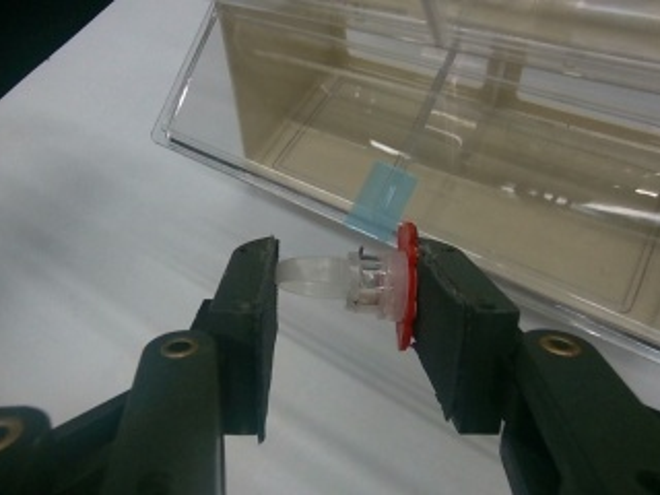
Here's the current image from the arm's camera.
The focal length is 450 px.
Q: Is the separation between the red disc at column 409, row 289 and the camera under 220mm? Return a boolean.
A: True
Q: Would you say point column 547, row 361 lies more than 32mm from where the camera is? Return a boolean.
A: True
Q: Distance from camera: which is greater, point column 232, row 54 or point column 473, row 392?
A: point column 232, row 54
